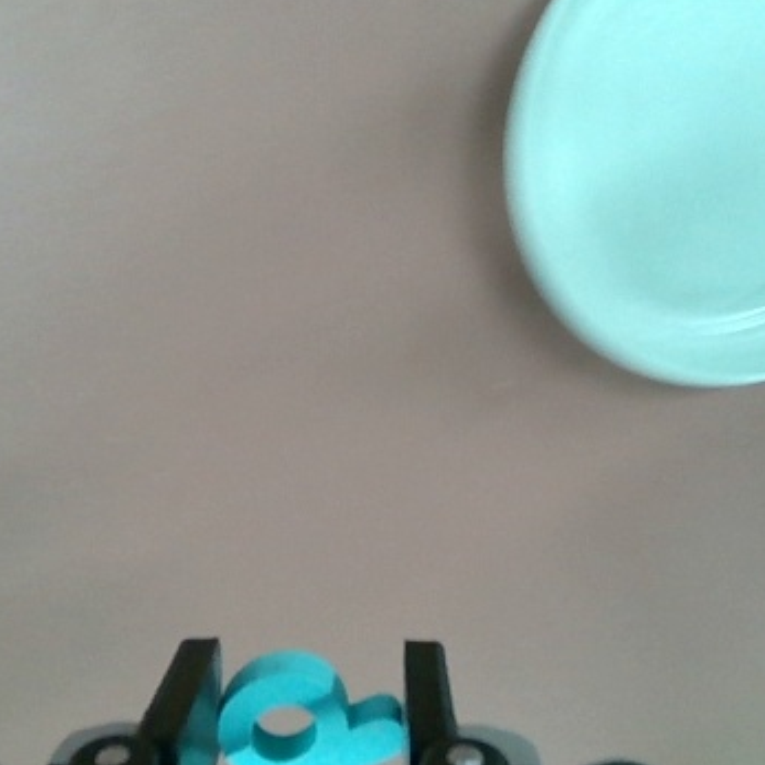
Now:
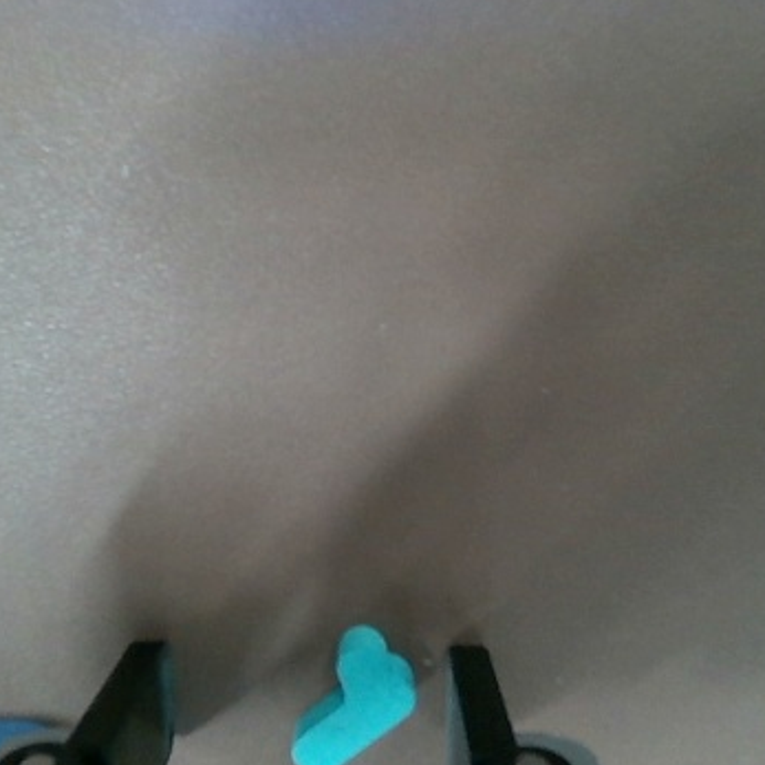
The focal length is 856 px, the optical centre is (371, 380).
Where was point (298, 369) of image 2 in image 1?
out of view
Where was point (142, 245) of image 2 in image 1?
out of view
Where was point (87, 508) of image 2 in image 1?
out of view
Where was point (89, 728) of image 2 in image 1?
on the gripper
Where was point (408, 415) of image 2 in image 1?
out of view
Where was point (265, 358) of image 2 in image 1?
out of view
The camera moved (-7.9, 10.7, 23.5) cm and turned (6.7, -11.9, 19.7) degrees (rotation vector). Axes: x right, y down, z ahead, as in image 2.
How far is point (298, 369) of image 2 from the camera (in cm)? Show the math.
Same point in image 1: out of view, so can't triangulate
Estimated depth: about 14.1 cm
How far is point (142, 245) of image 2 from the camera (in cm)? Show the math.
Same point in image 1: out of view, so can't triangulate
Estimated depth: about 13.7 cm
